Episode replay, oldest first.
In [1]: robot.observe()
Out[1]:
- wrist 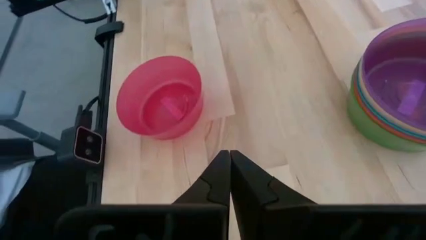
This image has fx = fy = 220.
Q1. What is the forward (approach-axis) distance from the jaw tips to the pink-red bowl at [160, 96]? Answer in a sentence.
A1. Depth-wise, along the approach, the pink-red bowl at [160, 96] lies in front of the fingers by 22.3 cm.

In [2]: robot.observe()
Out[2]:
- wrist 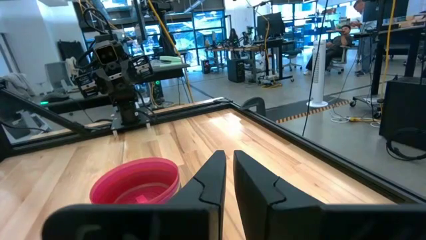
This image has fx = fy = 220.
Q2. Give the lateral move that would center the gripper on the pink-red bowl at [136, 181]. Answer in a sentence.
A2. In the left-right direction, the pink-red bowl at [136, 181] is displaced from the claw by 13.3 cm to the left.

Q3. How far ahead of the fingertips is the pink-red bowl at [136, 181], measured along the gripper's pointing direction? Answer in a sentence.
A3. In the gripper's forward direction, the gap from the tips to the pink-red bowl at [136, 181] measures 19.4 cm.

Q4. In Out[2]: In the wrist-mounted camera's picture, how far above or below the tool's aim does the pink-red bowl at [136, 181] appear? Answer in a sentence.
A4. Relative to where the jaws point in the wrist view, the pink-red bowl at [136, 181] is 15.7 cm down.

